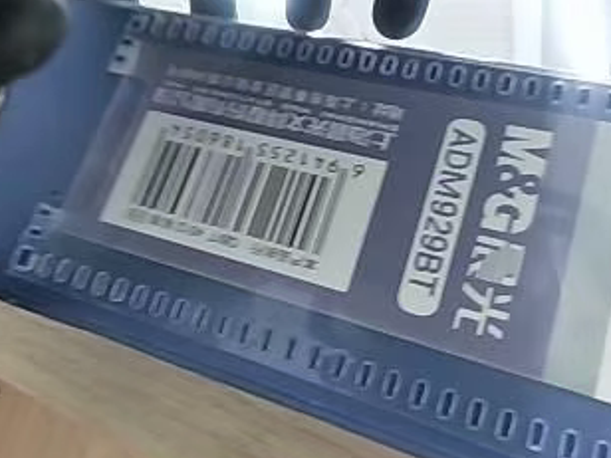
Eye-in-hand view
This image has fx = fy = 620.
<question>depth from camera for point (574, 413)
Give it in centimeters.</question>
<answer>10.4 cm</answer>
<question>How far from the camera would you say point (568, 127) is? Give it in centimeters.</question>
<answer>11.5 cm</answer>
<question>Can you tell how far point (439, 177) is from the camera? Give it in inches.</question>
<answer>4.5 in</answer>
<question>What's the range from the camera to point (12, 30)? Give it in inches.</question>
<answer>2.4 in</answer>
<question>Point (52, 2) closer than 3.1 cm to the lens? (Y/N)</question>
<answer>N</answer>
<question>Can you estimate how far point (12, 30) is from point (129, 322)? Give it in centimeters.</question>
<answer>7.1 cm</answer>
